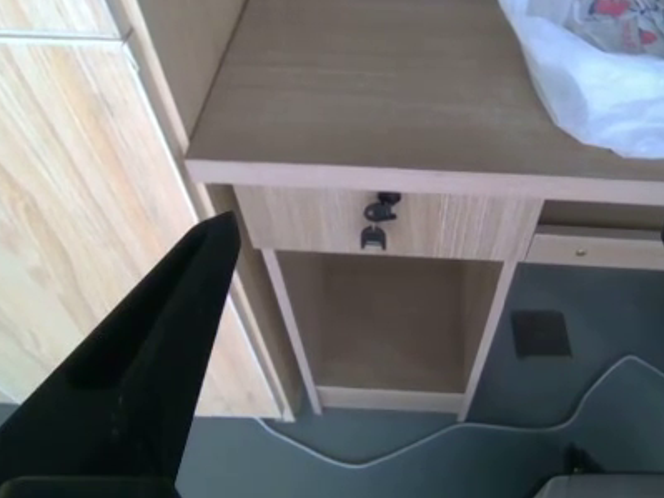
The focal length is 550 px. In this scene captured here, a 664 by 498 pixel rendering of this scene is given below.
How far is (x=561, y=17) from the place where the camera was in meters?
0.568

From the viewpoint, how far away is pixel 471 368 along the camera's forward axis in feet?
2.782

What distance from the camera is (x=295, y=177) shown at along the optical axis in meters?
0.491

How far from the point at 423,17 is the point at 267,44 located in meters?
0.178

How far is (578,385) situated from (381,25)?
81.2 centimetres

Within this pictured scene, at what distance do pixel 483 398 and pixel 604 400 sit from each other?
0.790ft

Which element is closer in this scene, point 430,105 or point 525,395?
point 430,105

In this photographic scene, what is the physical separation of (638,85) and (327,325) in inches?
28.11

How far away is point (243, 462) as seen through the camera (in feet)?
3.379

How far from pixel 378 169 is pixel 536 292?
83.4 centimetres

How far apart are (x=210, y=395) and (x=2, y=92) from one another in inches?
22.87

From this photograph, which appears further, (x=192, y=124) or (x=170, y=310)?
(x=192, y=124)

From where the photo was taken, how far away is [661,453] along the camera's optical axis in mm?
950

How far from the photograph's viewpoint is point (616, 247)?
1.774 feet

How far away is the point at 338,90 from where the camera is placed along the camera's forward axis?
539 mm

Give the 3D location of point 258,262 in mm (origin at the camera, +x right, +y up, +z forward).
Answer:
(-92, -18, 710)

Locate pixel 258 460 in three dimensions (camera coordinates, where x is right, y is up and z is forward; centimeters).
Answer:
(-13.3, -39.3, 102.9)

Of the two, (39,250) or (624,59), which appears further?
(39,250)

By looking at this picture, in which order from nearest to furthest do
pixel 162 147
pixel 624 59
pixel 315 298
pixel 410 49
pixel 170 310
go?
pixel 170 310 < pixel 624 59 < pixel 162 147 < pixel 410 49 < pixel 315 298

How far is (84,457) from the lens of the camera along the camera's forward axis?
0.076 m

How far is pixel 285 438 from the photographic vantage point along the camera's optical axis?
1047mm

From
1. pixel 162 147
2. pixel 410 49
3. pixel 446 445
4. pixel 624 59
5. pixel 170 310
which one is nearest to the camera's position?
pixel 170 310

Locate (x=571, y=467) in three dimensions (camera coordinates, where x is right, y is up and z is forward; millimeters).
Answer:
(437, -400, 949)
